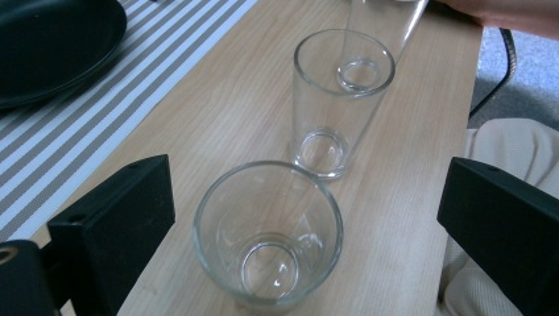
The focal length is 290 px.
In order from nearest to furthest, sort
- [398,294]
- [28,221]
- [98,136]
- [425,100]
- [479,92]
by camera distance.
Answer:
[398,294], [28,221], [98,136], [425,100], [479,92]

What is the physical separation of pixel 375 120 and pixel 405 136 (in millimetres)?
33

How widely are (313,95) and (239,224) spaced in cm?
9.3

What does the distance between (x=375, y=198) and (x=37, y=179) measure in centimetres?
29.9

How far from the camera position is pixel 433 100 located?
1.019 feet

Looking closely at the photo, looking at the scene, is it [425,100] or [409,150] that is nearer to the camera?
[409,150]

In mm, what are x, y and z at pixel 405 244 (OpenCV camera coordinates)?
(101, 69, 228)

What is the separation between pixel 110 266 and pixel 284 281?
166 mm

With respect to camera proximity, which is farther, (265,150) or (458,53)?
(458,53)

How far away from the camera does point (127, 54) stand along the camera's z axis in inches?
13.47

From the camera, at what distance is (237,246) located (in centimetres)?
20.5

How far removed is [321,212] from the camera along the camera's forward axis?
141mm

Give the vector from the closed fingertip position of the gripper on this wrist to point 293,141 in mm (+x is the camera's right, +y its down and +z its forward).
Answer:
(2, -21, 124)

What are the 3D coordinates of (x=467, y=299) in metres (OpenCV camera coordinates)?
(0.146, 0.110, 0.221)

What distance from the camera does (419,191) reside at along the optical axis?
0.253 metres

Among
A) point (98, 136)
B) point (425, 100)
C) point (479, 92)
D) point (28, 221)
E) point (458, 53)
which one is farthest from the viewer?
point (479, 92)

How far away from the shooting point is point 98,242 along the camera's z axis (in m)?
0.060

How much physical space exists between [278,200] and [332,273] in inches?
3.45

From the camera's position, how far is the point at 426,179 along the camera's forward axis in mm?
259

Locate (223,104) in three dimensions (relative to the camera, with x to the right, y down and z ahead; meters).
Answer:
(-0.059, -0.057, 0.303)

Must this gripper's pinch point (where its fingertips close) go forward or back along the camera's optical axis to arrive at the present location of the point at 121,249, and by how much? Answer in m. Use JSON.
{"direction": "back", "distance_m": 0.046}

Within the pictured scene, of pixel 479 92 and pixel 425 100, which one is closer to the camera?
pixel 425 100

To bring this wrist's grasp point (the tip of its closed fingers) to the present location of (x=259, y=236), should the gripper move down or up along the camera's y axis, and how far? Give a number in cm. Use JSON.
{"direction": "down", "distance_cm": 5.2}

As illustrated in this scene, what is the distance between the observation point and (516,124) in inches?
13.50

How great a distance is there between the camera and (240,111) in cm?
29.8

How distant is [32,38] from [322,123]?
1.277 feet

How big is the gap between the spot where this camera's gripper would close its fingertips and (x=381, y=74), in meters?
0.110
